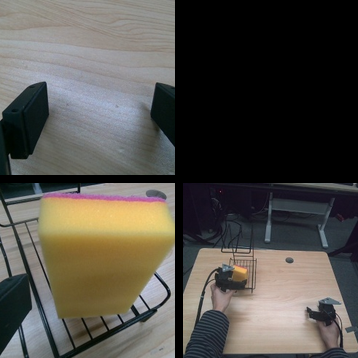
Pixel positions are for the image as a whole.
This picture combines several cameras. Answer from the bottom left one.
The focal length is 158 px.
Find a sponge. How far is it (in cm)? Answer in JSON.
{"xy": [104, 256], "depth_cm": 8.3}
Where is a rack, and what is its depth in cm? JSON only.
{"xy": [158, 292], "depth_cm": 22.0}
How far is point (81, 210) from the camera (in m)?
0.08
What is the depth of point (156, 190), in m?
0.38
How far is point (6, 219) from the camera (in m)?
0.28
